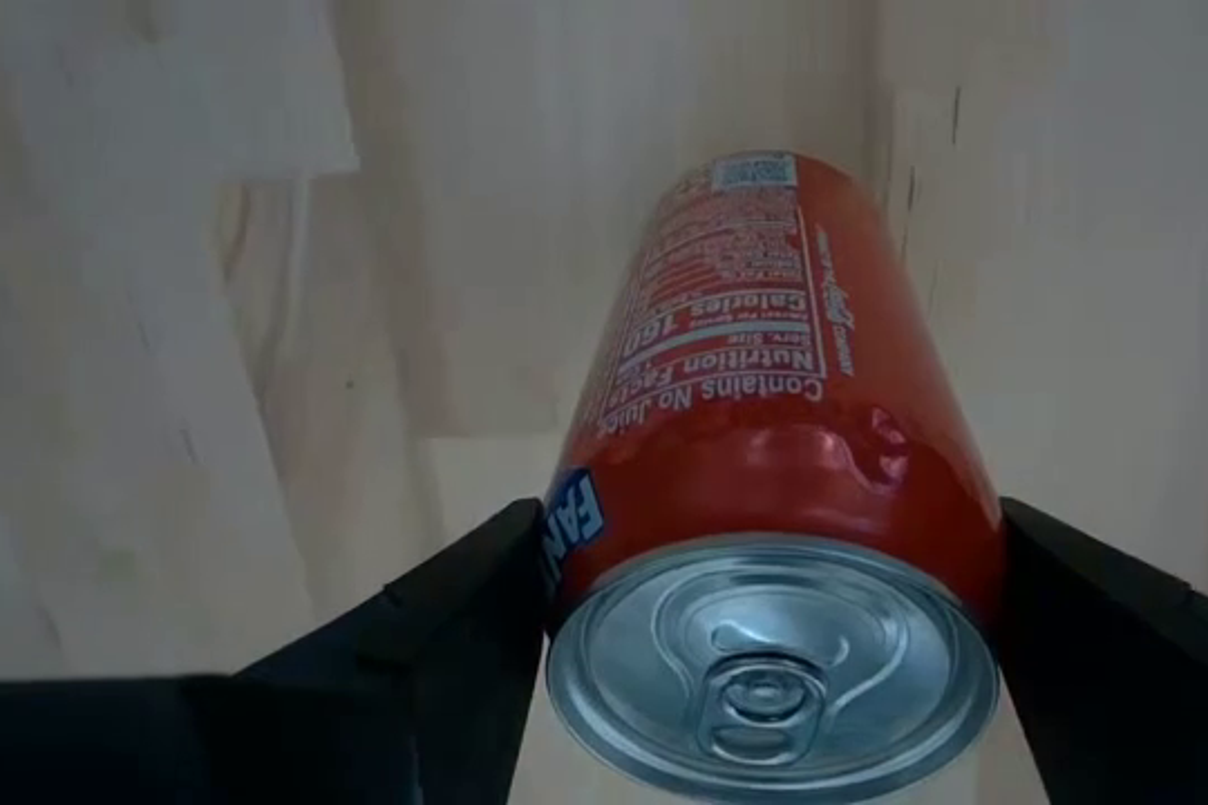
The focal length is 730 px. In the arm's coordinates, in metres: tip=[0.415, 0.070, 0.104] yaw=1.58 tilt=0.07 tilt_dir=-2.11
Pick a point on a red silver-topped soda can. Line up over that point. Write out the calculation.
Red silver-topped soda can: at (772, 540)
Where the gripper would land: (755, 532)
Gap right in the picture: about 0.000 m
Gap up in the picture: about 0.017 m
Picture right, in the arm's axes = (cos(yaw), sin(yaw)) = (cos(1.58), sin(1.58)) = (-0.009, 1.000)
Picture up, in the arm's axes = (-sin(yaw), cos(yaw)) = (-1.000, -0.009)
Move = gap right * picture right + gap up * picture up = 0.000 * (-0.009, 1.000) + 0.017 * (-1.000, -0.009) = (-0.017, 0.000) m
Goal = tip + move = (0.415, 0.070) + (-0.017, 0.000) = (0.398, 0.070) m
Distance to move = sqrt((-0.017)^2 + 0.000^2) = 0.017 m
Lined up before moving (within 0.02 m)? 0.017 < 0.02, so yes
